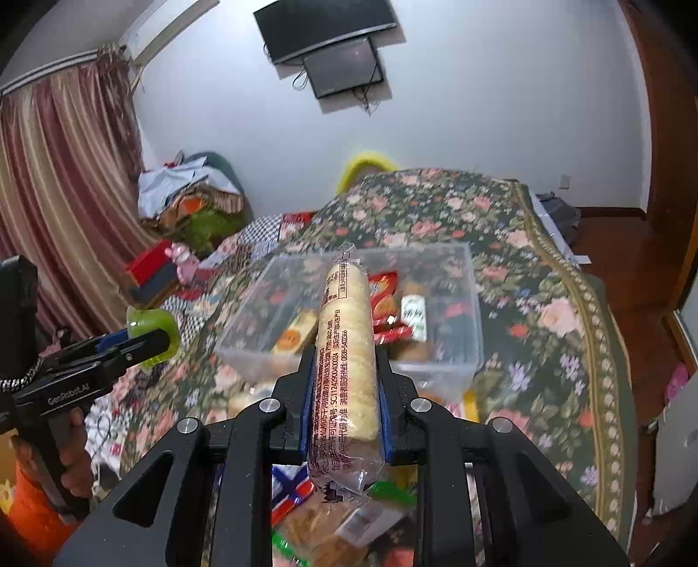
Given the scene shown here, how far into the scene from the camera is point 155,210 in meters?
1.401

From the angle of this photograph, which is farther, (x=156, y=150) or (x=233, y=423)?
(x=156, y=150)

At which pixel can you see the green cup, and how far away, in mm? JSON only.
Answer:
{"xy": [153, 327], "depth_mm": 169}

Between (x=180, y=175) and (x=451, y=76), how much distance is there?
5.811 ft

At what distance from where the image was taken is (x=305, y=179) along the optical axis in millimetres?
1630

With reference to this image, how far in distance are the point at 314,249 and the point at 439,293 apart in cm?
32.7

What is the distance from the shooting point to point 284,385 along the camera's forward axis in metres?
0.088

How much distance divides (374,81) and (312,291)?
51.39 inches

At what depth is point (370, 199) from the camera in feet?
2.227

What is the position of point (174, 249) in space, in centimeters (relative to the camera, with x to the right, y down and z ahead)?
(-75.2, -18.0, 104.1)

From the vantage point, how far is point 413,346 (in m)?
0.244

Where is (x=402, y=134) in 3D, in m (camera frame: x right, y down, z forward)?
(0.345, -0.877, 1.320)

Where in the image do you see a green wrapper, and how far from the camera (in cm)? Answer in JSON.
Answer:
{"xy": [388, 489], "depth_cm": 15.4}

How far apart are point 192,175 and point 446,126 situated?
5.232 feet

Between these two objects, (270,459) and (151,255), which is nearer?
(270,459)

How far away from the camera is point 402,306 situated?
0.925 ft

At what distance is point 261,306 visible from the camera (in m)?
0.330

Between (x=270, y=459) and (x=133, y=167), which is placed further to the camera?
(x=133, y=167)

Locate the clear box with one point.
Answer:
[473,305]

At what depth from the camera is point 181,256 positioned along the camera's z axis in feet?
3.437
